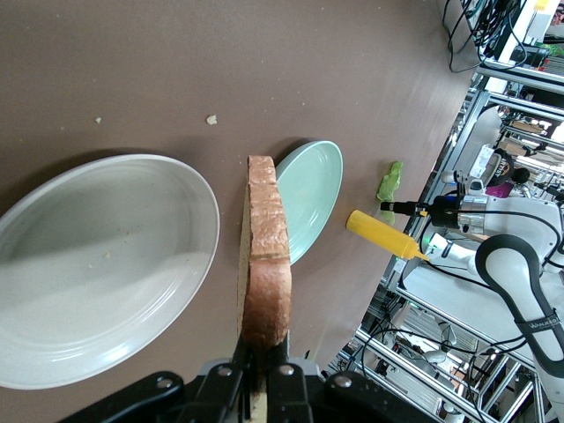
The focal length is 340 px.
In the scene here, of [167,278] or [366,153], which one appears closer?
[167,278]

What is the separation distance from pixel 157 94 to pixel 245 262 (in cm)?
16.3

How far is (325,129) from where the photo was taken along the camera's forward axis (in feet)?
1.583

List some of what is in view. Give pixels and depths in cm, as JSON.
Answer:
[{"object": "slice", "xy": [264, 263], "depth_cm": 13.2}, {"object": "plate", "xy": [98, 263], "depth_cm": 26.8}]

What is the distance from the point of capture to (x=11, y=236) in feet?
0.668

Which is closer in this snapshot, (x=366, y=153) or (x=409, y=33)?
(x=409, y=33)

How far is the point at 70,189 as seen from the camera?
8.80 inches

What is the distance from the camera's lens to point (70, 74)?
0.201 meters

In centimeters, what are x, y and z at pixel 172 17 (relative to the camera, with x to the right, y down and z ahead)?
(-7.8, -13.7, 23.5)

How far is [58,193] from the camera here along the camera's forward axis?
0.218 m

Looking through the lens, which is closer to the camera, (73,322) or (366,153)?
(73,322)

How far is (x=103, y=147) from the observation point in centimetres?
23.5

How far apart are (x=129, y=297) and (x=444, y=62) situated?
0.851 metres

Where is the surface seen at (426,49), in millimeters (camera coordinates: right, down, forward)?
(278, -326, 668)

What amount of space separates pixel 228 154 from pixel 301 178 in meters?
0.153

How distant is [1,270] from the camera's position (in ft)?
0.688

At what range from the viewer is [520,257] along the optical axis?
52.8cm
